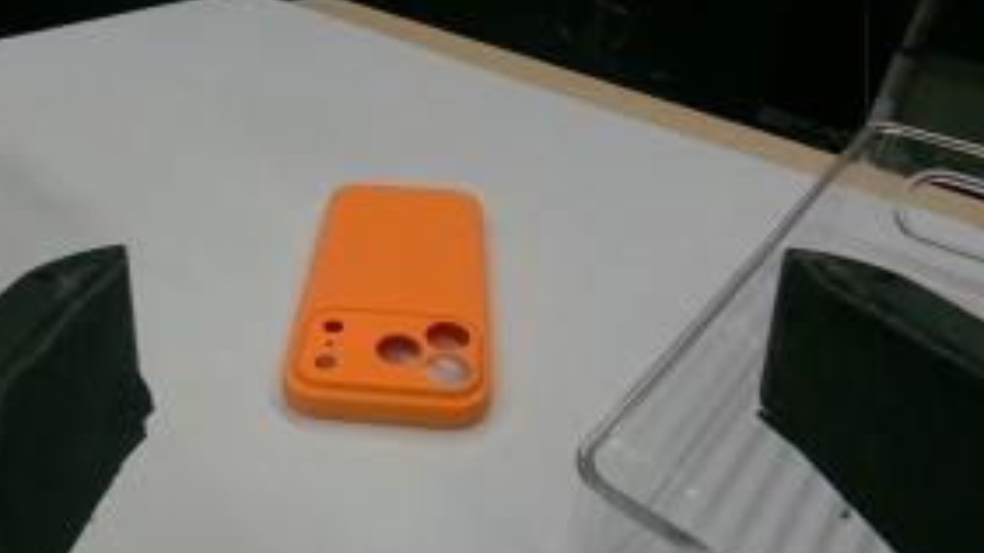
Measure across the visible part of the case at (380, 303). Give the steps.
Physical size: about 7.4 cm
Edges: (304, 297), (489, 313)
Size in the image = sqrt((489 - 304)^2 + (313 - 297)^2) = 186 px
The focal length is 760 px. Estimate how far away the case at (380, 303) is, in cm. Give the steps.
Distance = focal length * physical size / size in the image = 760 * 7.4 / 186 = 30.2 cm
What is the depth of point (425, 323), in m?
0.292
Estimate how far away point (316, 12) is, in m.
0.733
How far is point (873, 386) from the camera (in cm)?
7.6
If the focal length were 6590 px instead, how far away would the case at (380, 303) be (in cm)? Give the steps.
Distance = focal length * physical size / size in the image = 6590 * 7.4 / 186 = 262.2 cm
